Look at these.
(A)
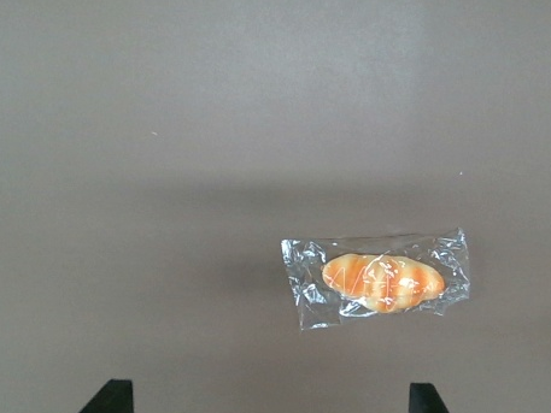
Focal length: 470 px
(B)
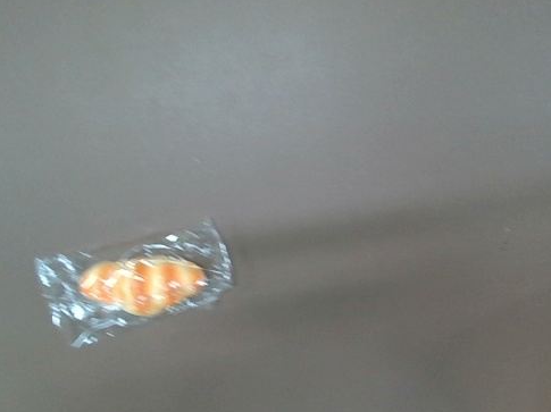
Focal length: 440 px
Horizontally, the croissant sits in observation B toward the left.
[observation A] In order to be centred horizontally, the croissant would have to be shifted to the left.
